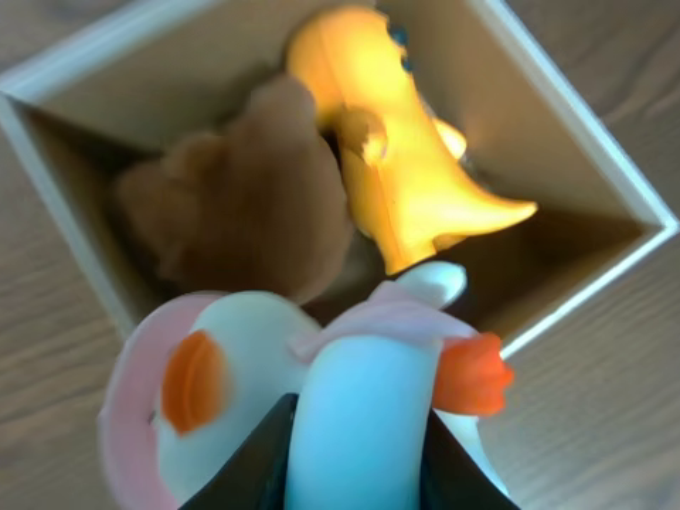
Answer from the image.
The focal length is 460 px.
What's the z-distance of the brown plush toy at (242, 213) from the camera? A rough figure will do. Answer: Approx. 7 in
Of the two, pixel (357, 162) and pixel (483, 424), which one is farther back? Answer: Pixel (483, 424)
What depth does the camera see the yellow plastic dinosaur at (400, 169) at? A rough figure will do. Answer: Approx. 8 in
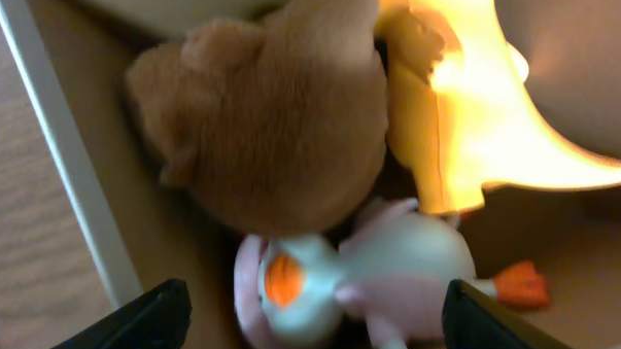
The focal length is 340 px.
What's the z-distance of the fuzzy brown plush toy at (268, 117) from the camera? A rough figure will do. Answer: Approx. 4 in
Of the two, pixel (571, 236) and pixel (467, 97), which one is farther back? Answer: Pixel (571, 236)
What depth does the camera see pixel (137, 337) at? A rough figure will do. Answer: Approx. 3 in
